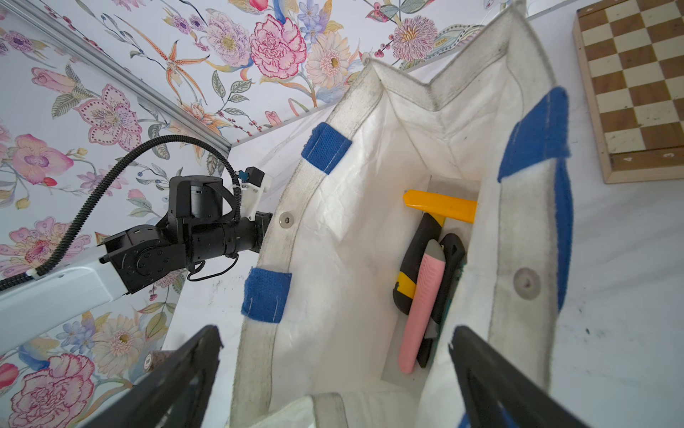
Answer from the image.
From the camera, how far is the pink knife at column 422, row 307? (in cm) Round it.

Around 30cm.

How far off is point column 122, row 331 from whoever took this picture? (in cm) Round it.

About 64cm.

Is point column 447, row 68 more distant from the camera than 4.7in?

yes

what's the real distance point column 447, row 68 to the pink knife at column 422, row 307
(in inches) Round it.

Close to 10in.

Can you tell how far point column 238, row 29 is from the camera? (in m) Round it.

0.55m or so.

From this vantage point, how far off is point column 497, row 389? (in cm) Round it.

It's 7cm away.

